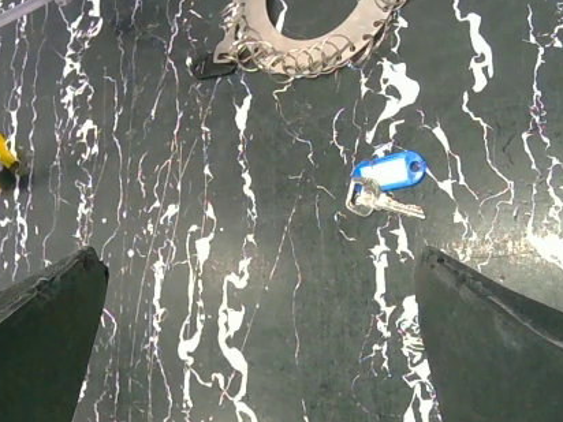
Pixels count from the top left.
Q1. Does the blue key at [396, 170] lie on the left-hand or right-hand side of the gripper? Tell me briefly.
A1. Right!

Q2. How far in front of the tool tip does the blue key at [396, 170] sit along the gripper's pointing direction, ignoring sideways offset? In centimetres, please. Tell me briefly.
A2. About 14.7 centimetres, forward only.

